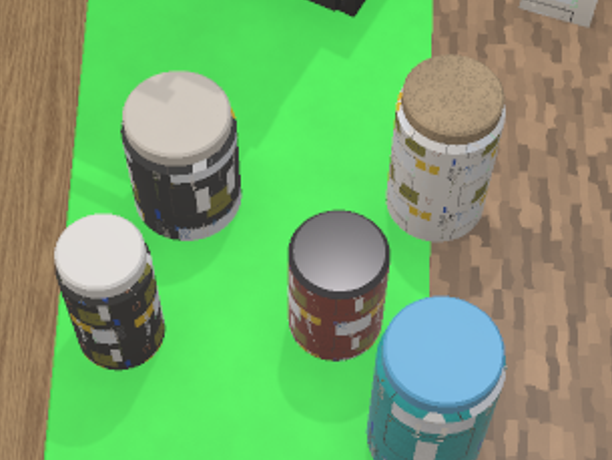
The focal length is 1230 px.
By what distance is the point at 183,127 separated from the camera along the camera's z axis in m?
0.919

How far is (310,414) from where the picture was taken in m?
0.929

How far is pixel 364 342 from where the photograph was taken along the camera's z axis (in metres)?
0.935

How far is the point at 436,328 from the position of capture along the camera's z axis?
79.6 centimetres

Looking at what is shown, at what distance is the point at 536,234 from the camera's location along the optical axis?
3.324ft

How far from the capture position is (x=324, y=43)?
111.9 cm
